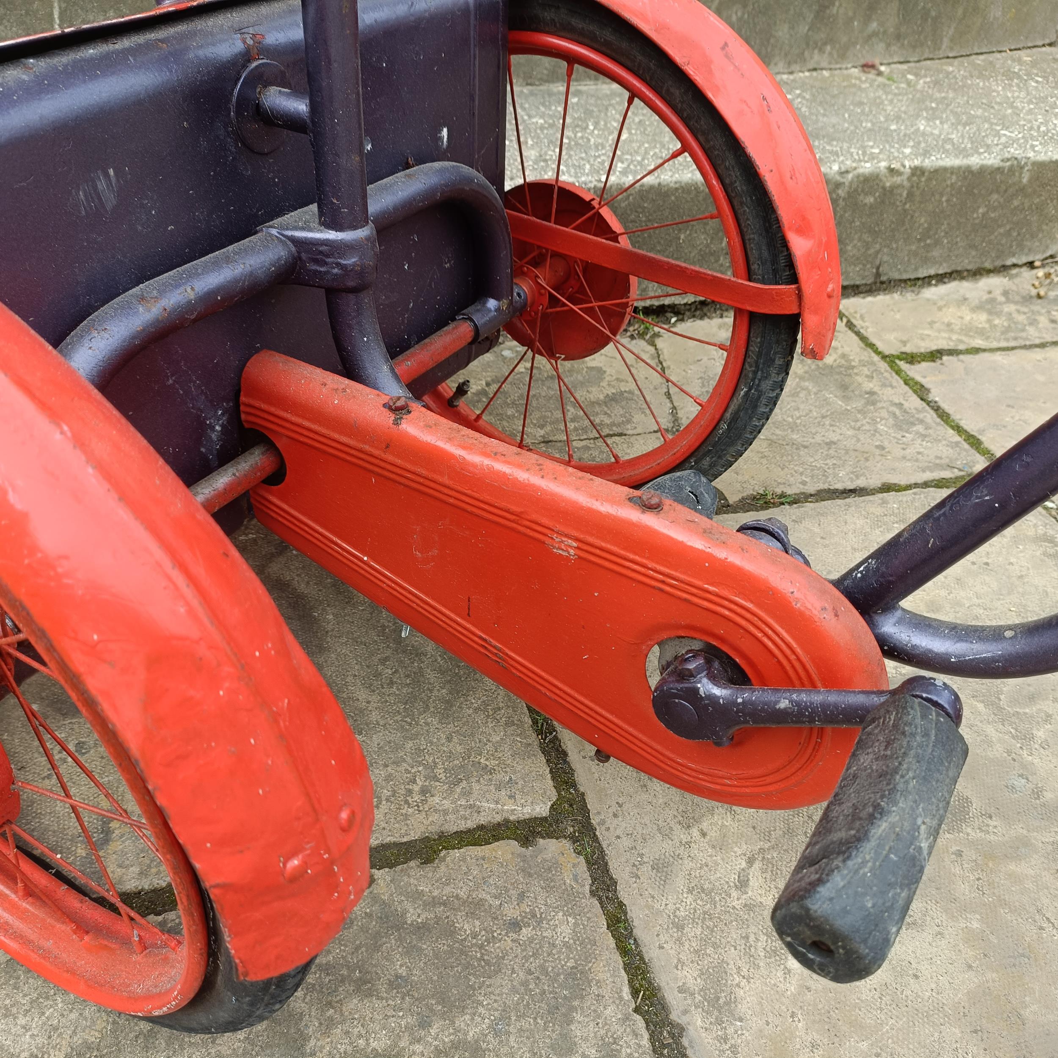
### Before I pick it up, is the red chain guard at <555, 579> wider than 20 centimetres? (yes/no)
No

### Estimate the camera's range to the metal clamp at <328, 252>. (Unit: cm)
62.4 centimetres

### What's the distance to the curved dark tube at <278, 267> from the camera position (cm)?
62.0 centimetres

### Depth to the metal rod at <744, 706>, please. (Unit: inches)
22.4 inches

